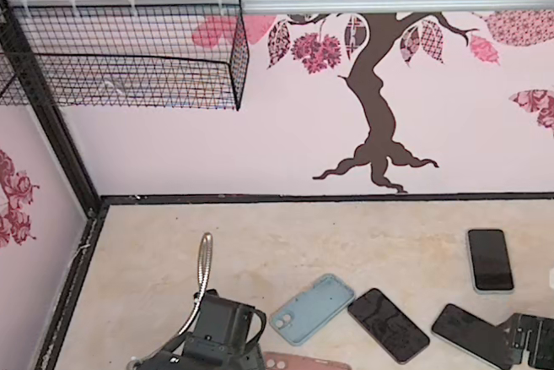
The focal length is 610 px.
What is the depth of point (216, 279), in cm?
110.8
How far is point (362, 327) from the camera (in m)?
1.03
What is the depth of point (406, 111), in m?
1.16
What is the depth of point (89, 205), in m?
1.23
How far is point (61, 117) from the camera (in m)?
1.10
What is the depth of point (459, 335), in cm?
102.9
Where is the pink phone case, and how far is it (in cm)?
(490, 268), 114.0 cm
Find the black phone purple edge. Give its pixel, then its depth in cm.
(400, 345), 100.1 cm
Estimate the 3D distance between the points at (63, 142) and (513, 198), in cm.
86.2
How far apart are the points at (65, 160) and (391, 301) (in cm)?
66.3
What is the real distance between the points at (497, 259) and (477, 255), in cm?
3.7
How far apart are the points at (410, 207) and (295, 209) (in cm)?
23.2
